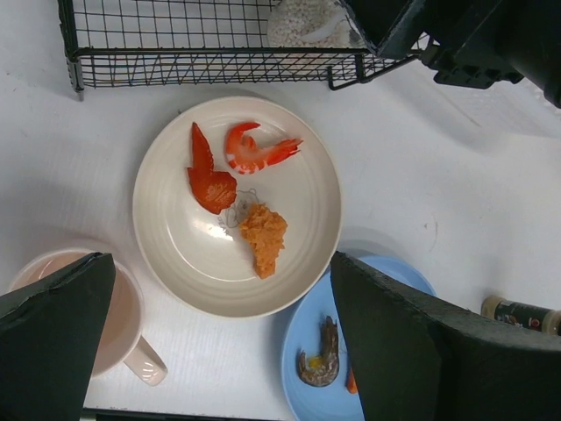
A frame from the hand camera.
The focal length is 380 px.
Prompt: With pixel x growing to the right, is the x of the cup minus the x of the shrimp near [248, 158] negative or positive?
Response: Negative.

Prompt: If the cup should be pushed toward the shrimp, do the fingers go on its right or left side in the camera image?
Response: Left.

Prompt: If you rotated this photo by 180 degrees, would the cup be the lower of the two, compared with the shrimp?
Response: No.

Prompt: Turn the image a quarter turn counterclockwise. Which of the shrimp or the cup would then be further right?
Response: The cup.

